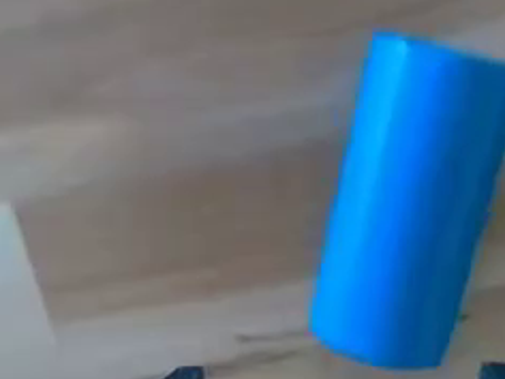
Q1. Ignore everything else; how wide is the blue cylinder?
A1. 3.0 cm

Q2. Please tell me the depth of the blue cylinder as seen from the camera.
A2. 13.2 cm

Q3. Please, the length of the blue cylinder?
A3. 6.2 cm

